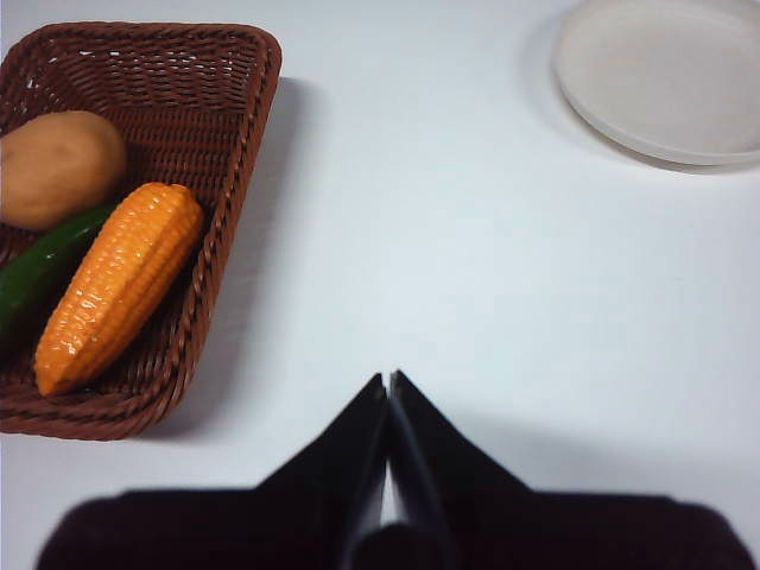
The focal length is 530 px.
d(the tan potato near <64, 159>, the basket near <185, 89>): 11.8 cm
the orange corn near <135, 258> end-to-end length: 13.0 cm
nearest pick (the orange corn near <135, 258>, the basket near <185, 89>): the orange corn
